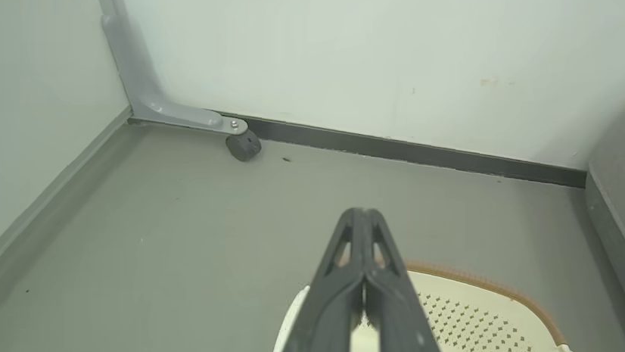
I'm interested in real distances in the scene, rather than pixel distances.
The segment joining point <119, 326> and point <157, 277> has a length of 83 mm.
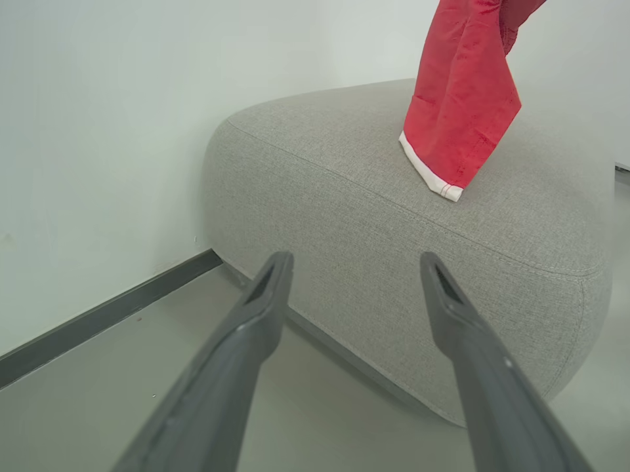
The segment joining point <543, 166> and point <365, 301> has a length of 297 mm.
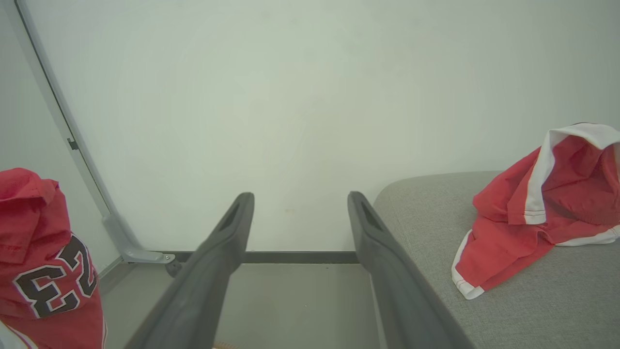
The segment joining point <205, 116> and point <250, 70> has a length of 180 mm.
